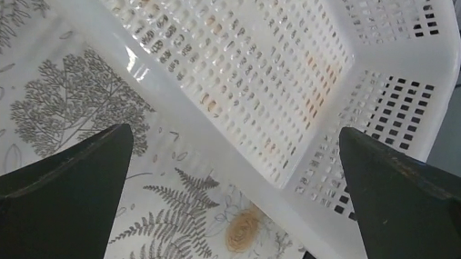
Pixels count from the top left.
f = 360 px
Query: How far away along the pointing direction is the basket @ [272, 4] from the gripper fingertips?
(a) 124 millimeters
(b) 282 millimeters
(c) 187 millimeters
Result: (c) 187 millimeters
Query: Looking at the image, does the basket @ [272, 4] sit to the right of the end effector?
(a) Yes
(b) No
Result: (a) Yes
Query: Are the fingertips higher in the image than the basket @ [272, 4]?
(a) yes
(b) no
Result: (b) no
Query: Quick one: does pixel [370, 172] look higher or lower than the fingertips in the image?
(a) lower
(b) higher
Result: (a) lower
